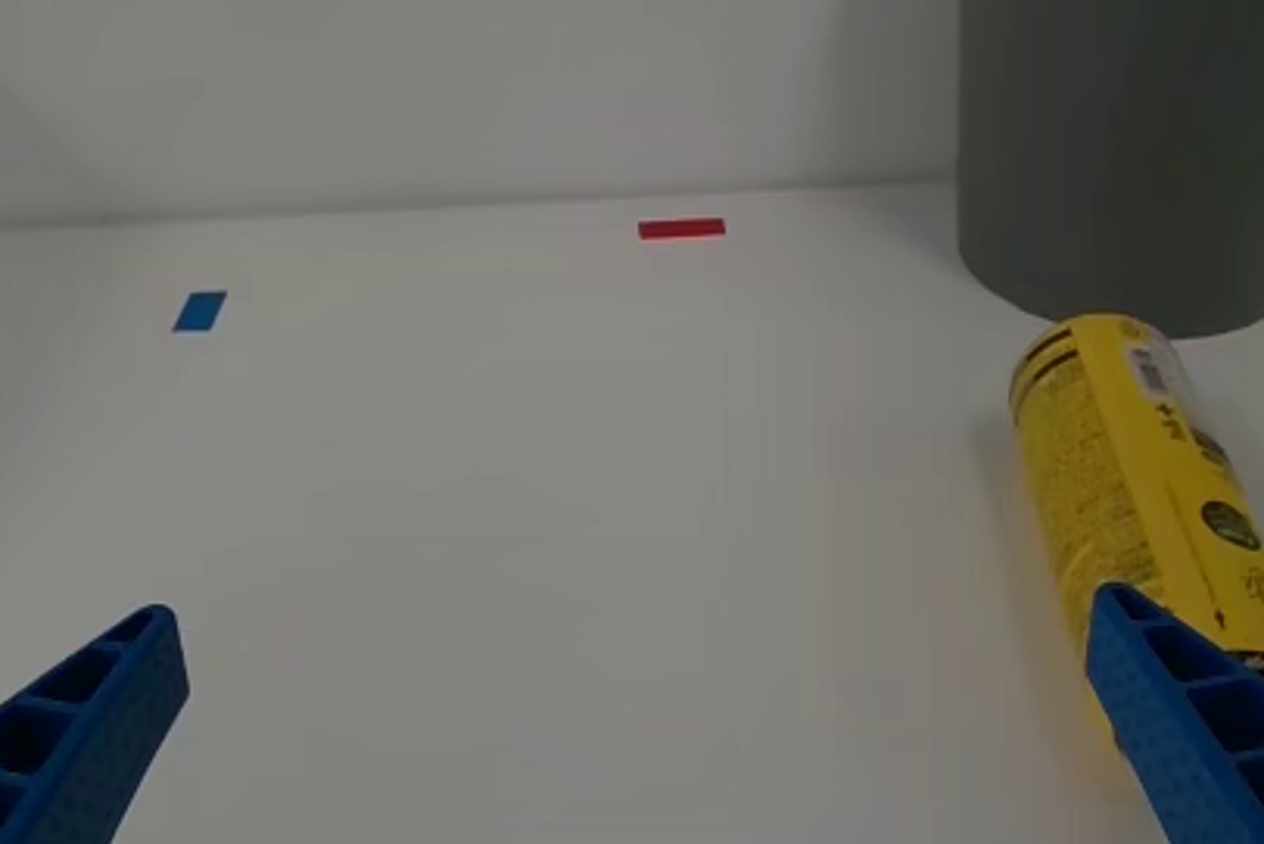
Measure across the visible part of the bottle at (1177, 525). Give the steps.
Real size ≈ 6.2 cm
Edges: (1058, 584), (1242, 494)
Size in the image = √((1242 − 1058)² + (584 − 494)²) = 205 px
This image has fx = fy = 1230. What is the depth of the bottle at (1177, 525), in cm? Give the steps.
Depth = focal length × real size / size in the image = 1230 × 6.2 / 205 = 37.2 cm
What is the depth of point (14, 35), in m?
0.635
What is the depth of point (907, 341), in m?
0.557
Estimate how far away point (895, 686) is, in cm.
38.2
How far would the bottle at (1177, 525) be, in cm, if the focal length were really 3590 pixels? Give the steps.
Depth = focal length × real size / size in the image = 3590 × 6.2 / 205 = 108.6 cm
